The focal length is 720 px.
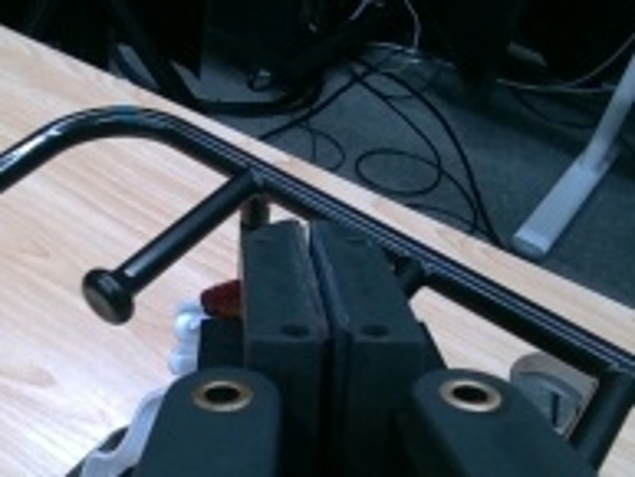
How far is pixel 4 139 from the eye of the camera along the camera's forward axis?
1.555ft

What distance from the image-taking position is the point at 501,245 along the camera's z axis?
1.45 m

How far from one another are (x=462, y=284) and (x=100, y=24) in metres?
1.51

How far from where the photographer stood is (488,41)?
1.62 metres

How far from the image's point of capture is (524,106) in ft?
6.06

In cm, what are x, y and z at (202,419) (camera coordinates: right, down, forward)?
(-1.1, 1.7, 6.7)

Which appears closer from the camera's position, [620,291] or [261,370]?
[261,370]

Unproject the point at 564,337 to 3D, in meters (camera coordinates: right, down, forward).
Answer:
(0.047, 0.019, 0.144)

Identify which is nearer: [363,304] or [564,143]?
[363,304]

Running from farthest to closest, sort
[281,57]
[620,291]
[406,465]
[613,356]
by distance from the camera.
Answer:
[281,57]
[620,291]
[613,356]
[406,465]

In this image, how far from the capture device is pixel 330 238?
11.2 centimetres

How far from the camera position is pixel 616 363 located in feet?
0.46

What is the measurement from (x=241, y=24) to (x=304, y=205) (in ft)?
5.28

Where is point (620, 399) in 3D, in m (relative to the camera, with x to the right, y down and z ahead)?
(0.054, 0.029, 0.133)

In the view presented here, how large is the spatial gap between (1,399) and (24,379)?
0.57 inches

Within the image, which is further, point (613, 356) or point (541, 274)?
point (541, 274)

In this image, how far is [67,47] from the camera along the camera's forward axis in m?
1.49

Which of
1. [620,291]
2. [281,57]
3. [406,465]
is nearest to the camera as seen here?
[406,465]

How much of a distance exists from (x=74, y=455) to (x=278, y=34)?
57.98 inches

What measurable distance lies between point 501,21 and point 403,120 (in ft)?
1.03

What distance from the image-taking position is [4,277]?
383mm

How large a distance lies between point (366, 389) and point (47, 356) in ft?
1.00

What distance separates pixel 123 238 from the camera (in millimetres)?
417
